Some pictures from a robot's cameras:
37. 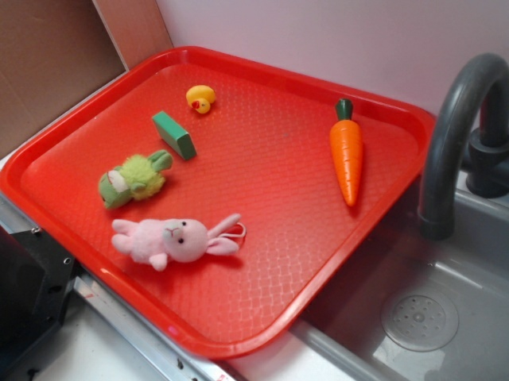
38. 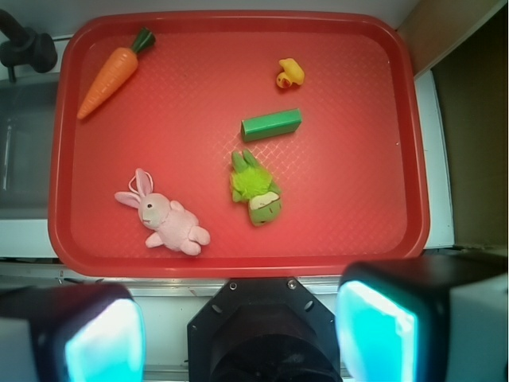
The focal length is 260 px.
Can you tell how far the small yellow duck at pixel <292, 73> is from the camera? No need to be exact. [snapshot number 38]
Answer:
It's 12 in away.
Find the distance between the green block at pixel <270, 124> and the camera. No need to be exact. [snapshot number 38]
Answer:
Approximately 11 in.
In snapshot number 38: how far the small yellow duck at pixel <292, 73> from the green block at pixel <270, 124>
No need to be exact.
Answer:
approx 3 in
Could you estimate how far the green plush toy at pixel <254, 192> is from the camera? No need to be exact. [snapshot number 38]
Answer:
Approximately 11 in.
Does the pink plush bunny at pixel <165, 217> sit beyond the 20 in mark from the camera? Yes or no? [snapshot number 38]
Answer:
no
